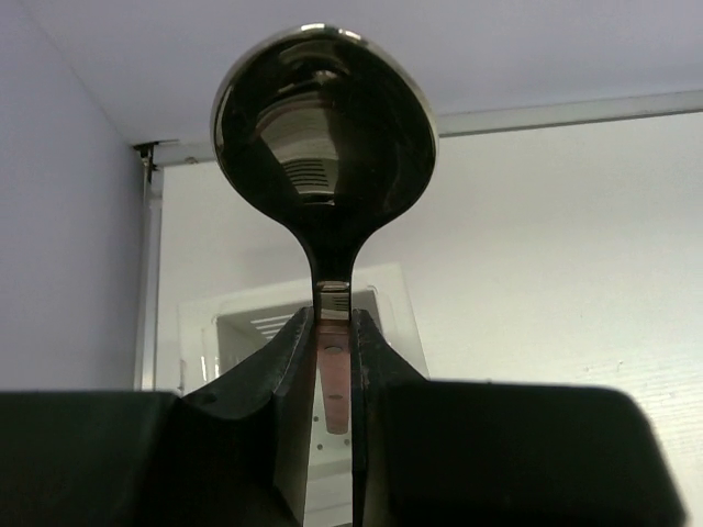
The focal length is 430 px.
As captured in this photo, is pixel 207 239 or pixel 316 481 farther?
pixel 207 239

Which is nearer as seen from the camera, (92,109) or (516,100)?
(92,109)

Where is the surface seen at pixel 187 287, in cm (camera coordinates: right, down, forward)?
(-12.7, 1.3, 34.0)

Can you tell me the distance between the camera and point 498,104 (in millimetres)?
400

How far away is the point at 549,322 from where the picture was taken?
1.062 feet

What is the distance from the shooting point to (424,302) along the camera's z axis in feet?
1.09

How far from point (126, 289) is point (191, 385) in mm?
208

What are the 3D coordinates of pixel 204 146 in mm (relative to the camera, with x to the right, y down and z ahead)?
(-133, -116, 401)

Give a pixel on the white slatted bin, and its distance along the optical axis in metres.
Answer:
(253, 324), 0.201 metres

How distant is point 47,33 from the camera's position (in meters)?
0.29

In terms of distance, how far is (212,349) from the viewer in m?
0.19

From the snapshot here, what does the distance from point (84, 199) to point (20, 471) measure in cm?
33.8

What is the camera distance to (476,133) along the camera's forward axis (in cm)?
39.1

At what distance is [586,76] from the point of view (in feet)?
1.25

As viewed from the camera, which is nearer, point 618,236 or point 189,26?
point 189,26

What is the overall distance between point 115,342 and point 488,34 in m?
0.38

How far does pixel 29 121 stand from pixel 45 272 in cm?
9.5

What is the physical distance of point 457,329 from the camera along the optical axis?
323 millimetres
